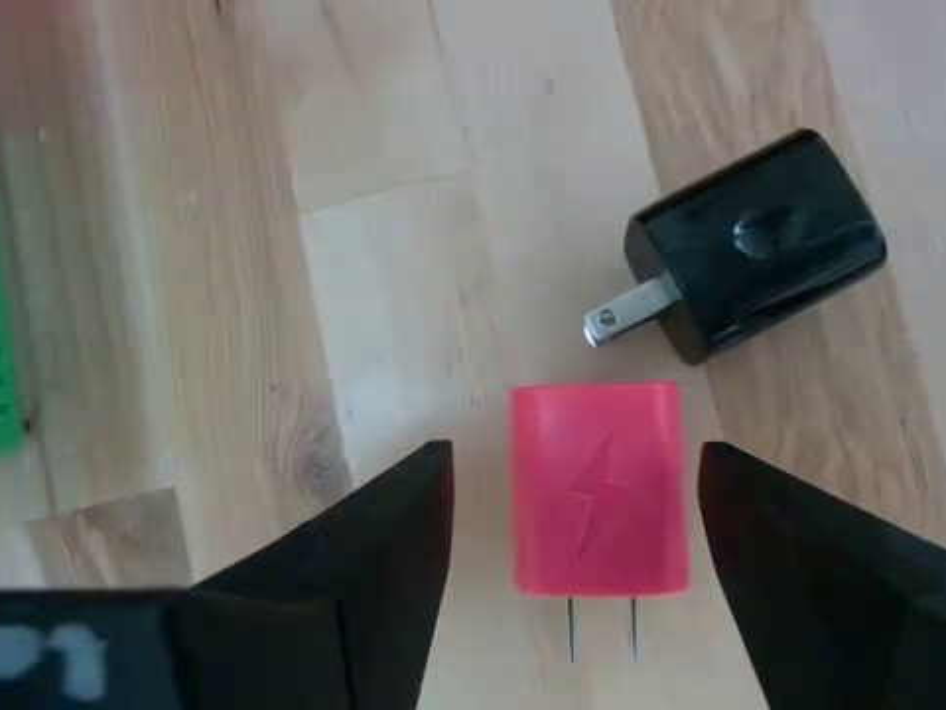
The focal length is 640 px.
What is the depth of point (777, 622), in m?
0.08
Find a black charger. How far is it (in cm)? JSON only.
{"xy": [753, 241], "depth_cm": 11.8}
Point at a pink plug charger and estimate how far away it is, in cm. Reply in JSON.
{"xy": [602, 490], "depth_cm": 11.4}
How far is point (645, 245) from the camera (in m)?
0.12
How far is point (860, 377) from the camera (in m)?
0.14
